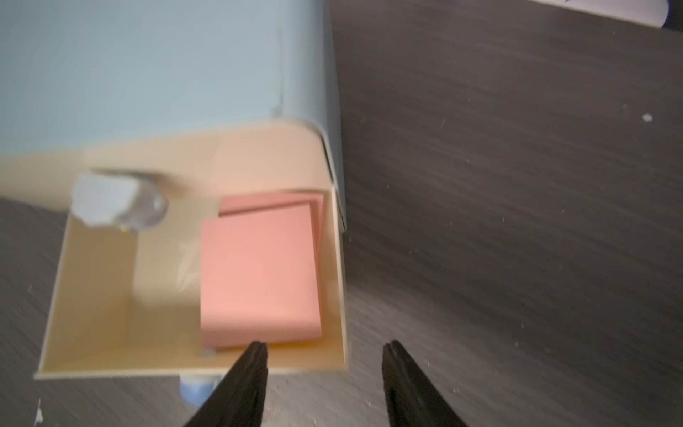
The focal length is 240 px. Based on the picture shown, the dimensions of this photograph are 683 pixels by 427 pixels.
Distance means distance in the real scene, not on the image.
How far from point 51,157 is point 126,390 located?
23.3 cm

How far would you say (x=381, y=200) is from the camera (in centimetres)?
23.6

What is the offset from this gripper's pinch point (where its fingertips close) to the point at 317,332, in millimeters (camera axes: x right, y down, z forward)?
(-9, 14, 45)

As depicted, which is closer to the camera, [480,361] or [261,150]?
[261,150]

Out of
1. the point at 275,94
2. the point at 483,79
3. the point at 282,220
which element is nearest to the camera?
the point at 275,94

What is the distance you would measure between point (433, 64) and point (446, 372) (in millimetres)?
291

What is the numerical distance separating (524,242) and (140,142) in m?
0.27

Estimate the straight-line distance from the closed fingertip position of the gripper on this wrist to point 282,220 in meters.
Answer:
0.09

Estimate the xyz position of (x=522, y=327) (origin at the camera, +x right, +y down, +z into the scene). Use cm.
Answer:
(15.3, 8.4, 19.1)

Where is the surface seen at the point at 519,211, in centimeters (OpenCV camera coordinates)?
(17.0, -0.3, 21.5)

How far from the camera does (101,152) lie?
0.09 metres

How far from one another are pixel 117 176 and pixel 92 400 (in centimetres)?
25.4

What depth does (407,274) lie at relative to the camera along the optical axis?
0.21 m

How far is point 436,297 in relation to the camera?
0.674ft

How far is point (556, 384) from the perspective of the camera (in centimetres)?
17.8

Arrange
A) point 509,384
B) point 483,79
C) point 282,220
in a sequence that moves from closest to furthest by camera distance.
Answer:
point 282,220 → point 509,384 → point 483,79

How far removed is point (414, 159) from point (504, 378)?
18.6cm

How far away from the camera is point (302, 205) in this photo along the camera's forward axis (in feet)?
0.52

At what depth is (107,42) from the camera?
0.10 metres

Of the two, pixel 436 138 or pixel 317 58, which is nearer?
pixel 317 58

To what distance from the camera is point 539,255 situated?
203 millimetres

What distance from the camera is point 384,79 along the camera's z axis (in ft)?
0.91

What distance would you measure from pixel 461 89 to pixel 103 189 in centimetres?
30.8

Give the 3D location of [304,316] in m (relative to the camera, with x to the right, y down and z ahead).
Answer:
(-0.016, 0.057, 0.143)

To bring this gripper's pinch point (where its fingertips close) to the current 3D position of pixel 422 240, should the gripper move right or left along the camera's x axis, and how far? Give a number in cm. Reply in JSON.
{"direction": "right", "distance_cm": 8.3}

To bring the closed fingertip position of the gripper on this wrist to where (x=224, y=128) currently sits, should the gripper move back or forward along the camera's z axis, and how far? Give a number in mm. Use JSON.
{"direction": "back", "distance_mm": 18}

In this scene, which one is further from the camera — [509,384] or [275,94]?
[509,384]
